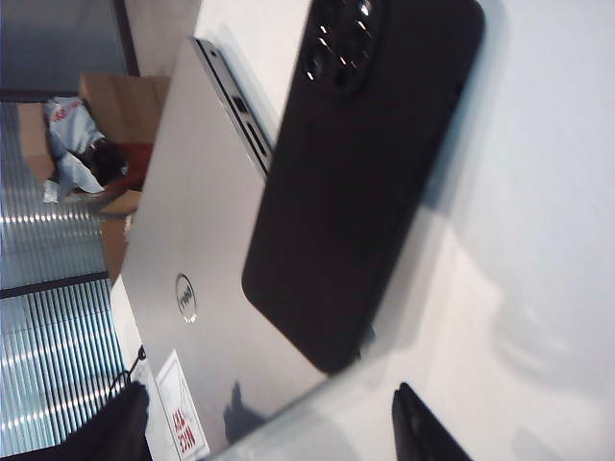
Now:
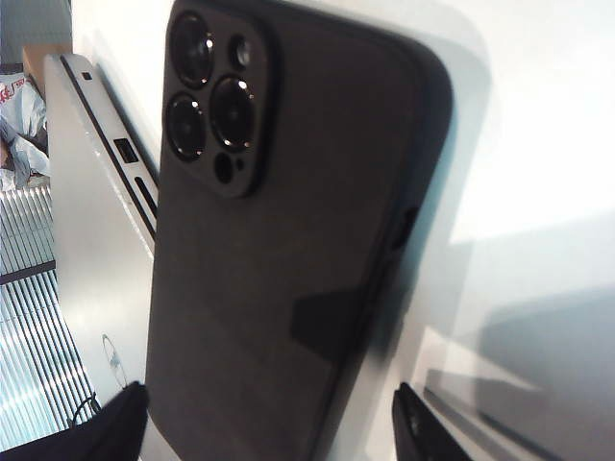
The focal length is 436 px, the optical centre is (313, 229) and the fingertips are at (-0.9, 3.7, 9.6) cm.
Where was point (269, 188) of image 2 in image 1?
[372, 85]
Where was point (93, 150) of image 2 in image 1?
[219, 102]
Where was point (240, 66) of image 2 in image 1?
[362, 13]
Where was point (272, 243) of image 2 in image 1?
[369, 121]
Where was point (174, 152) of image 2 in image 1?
[304, 76]
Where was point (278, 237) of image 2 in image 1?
[374, 116]
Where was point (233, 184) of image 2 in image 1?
[347, 87]
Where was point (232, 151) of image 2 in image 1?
[349, 66]
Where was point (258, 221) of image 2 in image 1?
[362, 108]
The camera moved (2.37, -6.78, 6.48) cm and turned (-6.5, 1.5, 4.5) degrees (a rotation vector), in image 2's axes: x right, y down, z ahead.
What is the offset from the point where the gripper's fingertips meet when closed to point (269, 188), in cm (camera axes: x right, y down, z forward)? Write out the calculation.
Match in image 1: (372, 85)
Lens distortion: small
Without the rotation = (372, 85) rotated by (6.5, -1.5, -4.5) degrees = (349, 24)
Shift in y = 24 - 188 = -164 px
Pixels from centre = 24 - 229 = -205 px
Depth = (focal length * move down - pixels from centre * move ahead) / shift = (436 * (-6.78) - (-205) * 6.48) / (-164) = (-2956.08 - (-1328.4)) / (-164) = -1627.68 / (-164) = 9.9 cm
Right of the camera = (x - centre x) * depth / focal length = (269 - 313) * 9.9 / 436 = -1.0 cm
Down from the camera = (y - centre y) * depth / focal length = (188 - 229) * 9.9 / 436 = -0.9 cm
Offset = (right, down, depth) - fingertips = (-1.0, -0.9, 9.9) - (-0.9, 3.7, 9.6) = (-0.1, -4.6, 0.3) cm
Between the fingers? no
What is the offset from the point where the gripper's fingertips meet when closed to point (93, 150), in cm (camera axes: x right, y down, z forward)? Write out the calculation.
Match in image 1: (219, 102)
Lens distortion: small
Without the rotation = (219, 102) rotated by (6.5, -1.5, -4.5) degrees = (191, 54)
Shift in x = 191 - 93 = 98 px
Pixels from centre = 191 - 313 = -122 px
Depth = (focal length * move right - pixels from centre * move ahead) / shift = (436 * 2.37 - (-122) * 6.48) / 98 = (1033.32 - (-790.56)) / 98 = 1823.88 / 98 = 18.6 cm
Right of the camera = (x - centre x) * depth / focal length = (93 - 313) * 18.6 / 436 = -9.4 cm
Down from the camera = (y - centre y) * depth / focal length = (150 - 229) * 18.6 / 436 = -3.4 cm
Offset = (right, down, depth) - fingertips = (-9.4, -3.4, 18.6) - (-0.9, 3.7, 9.6) = (-8.5, -7.1, 9.0) cm
Between the fingers? no
